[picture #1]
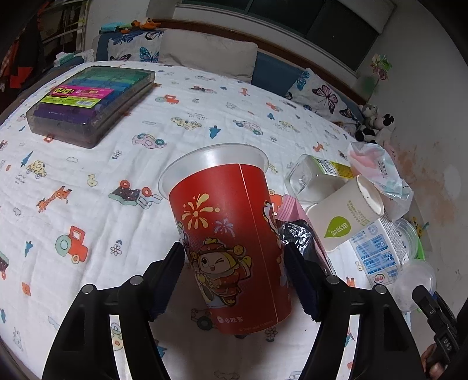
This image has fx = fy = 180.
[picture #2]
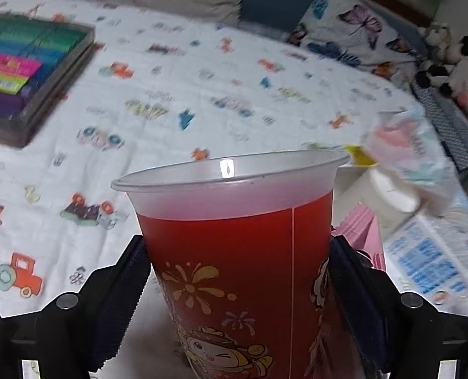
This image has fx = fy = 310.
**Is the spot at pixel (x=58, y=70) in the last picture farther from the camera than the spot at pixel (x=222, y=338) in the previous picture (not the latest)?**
Yes

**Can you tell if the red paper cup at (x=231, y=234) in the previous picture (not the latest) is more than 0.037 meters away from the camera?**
Yes

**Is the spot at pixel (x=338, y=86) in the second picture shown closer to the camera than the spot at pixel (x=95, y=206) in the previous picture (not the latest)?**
No

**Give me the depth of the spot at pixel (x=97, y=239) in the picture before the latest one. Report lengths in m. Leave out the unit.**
0.125

